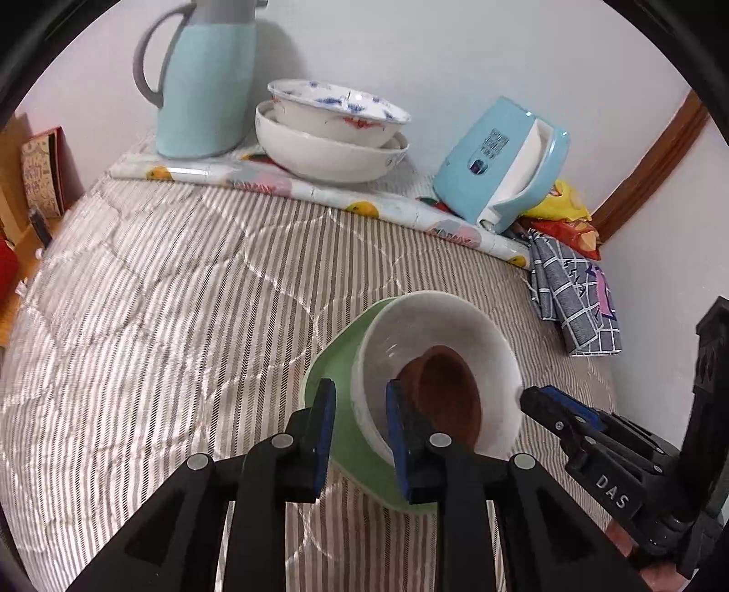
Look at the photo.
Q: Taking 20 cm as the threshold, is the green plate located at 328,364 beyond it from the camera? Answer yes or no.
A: No
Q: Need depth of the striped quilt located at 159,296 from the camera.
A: That's 18.6 cm.
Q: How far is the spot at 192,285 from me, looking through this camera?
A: Depth: 20.1 cm.
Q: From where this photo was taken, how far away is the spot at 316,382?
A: About 16.4 cm.
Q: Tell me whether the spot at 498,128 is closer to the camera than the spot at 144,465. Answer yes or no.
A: No
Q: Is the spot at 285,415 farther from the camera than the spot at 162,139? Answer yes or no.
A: No
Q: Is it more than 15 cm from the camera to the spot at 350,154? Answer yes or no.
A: Yes
